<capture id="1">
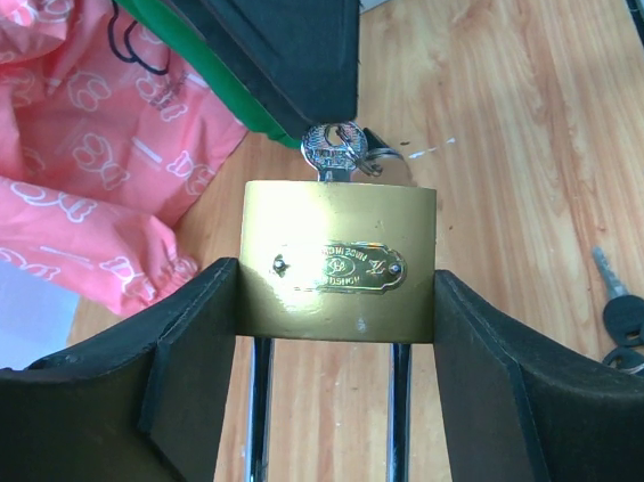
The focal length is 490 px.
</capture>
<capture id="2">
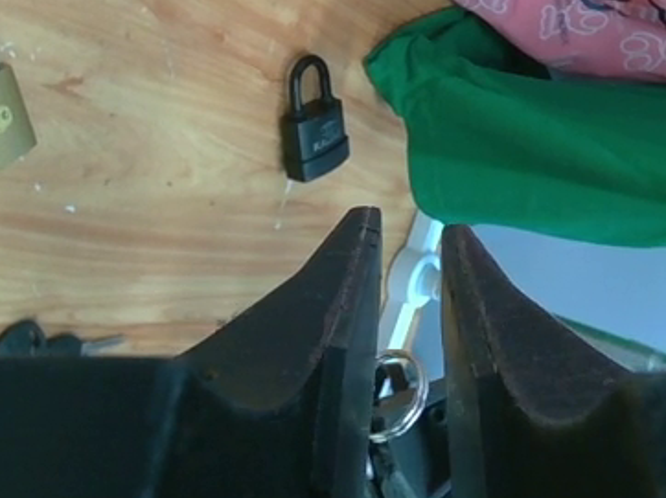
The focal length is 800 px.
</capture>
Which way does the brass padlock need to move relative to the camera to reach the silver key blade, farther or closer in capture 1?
farther
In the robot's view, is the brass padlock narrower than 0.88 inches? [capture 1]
no
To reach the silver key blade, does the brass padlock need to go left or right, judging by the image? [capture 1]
right
